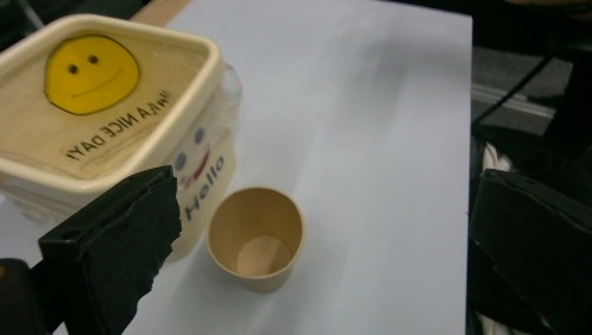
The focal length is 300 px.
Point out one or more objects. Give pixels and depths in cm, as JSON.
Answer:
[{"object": "tub", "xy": [105, 119], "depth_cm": 31.4}, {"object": "cup", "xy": [257, 236], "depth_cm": 29.9}]

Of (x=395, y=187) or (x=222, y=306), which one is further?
(x=395, y=187)

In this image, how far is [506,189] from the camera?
77 mm

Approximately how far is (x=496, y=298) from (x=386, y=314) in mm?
108

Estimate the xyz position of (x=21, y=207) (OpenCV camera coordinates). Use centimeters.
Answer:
(-21.3, 3.1, 23.3)

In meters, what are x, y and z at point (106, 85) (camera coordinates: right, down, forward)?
(-0.190, -0.082, 0.302)

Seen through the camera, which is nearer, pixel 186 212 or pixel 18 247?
pixel 186 212

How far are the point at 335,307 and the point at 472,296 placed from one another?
137mm

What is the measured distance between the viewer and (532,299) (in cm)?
7.0

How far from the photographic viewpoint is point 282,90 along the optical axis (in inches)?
16.79

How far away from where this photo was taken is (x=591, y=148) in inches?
14.91

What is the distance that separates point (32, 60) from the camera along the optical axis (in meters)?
0.247

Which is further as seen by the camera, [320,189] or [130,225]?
[320,189]

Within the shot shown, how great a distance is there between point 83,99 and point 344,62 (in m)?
0.340

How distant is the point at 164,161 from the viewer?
0.203m

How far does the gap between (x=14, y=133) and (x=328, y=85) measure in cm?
34.5

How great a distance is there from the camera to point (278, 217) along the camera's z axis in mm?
267

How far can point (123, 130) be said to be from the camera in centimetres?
32.5
